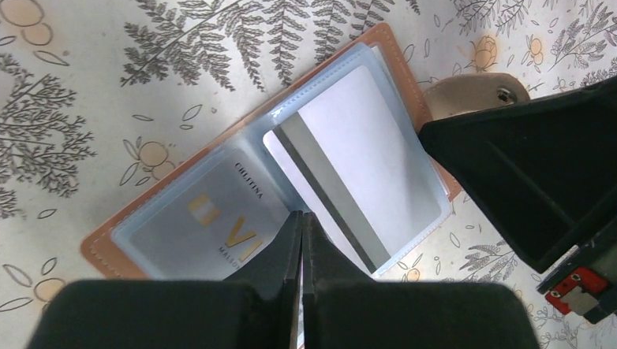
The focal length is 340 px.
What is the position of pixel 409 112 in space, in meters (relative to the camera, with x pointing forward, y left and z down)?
(0.166, -0.049, -0.031)

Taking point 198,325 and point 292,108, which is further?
point 292,108

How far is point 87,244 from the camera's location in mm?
124

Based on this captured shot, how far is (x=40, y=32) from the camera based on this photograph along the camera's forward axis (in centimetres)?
11.2

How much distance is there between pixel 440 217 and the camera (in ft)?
0.58

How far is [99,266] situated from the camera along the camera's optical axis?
12.5cm

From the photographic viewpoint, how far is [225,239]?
0.14 m

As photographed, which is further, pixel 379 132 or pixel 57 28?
pixel 379 132

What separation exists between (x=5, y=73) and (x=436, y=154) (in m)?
0.17

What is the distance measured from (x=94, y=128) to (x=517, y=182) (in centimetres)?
16.1

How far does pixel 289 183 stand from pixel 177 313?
112mm

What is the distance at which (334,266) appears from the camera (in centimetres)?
8.6

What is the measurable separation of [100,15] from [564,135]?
0.17 metres

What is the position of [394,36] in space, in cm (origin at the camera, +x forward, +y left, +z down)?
(16.7, -4.3, -6.8)

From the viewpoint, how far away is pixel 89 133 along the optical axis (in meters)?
0.12

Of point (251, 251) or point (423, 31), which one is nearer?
point (251, 251)

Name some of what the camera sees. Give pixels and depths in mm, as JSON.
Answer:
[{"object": "pale blue card", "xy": [210, 220], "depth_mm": 132}, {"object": "open card holder", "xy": [95, 246], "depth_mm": 124}]

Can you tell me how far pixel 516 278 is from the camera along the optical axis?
0.756 feet
